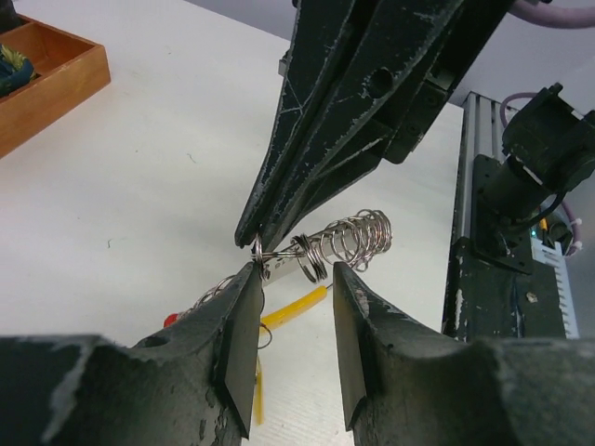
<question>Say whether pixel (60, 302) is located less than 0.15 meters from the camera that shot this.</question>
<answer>no</answer>
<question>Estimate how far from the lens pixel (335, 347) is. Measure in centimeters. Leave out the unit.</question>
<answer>30.3</answer>
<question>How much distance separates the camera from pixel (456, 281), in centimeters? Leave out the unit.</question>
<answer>37.6</answer>
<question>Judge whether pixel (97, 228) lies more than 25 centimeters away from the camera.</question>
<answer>yes</answer>
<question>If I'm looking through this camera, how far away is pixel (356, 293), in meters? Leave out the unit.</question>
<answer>0.105</answer>
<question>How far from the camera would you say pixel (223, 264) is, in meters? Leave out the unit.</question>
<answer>0.330</answer>
